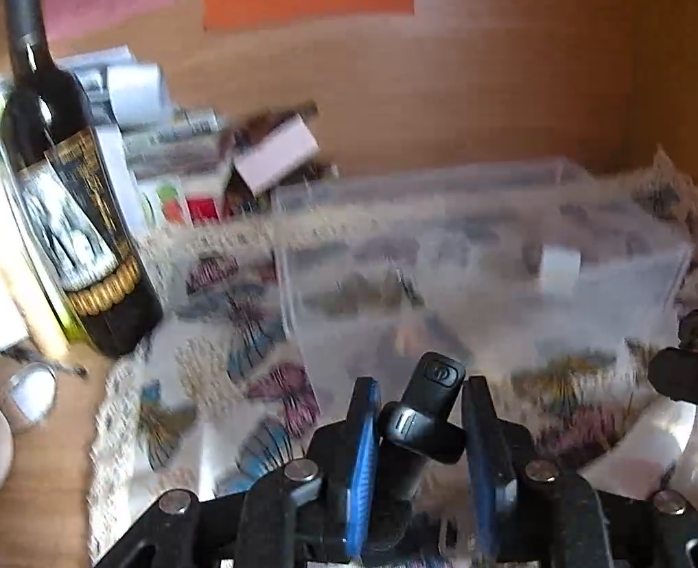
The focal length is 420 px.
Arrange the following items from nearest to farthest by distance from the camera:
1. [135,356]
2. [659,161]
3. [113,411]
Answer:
1. [113,411]
2. [135,356]
3. [659,161]

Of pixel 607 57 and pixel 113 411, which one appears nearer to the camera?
pixel 113 411

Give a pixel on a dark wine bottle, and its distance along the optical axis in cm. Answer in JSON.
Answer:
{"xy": [73, 185], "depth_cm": 22.2}

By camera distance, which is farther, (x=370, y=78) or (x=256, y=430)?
(x=370, y=78)

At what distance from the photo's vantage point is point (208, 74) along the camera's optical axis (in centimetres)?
36.6

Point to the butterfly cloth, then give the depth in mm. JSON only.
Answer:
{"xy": [204, 384], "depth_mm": 262}

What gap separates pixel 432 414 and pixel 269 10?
38.9cm

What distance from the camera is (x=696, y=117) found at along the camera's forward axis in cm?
33.5

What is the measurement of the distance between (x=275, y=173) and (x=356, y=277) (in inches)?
4.66

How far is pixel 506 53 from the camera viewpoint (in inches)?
15.68

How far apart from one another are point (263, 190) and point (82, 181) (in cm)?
17.0

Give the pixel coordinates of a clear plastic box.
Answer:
[492, 267]

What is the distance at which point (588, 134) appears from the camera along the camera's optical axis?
46.7 centimetres

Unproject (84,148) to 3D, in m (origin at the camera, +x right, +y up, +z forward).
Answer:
(-0.175, 0.085, 0.224)

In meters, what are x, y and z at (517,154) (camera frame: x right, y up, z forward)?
(0.203, 0.161, 0.473)

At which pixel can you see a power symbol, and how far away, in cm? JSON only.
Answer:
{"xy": [440, 373], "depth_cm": 11.8}

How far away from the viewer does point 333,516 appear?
0.236 ft

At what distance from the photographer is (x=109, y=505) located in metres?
0.188

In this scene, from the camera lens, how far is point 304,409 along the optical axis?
239 mm

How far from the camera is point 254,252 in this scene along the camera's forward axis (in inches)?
13.91

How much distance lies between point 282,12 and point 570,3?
32.7cm
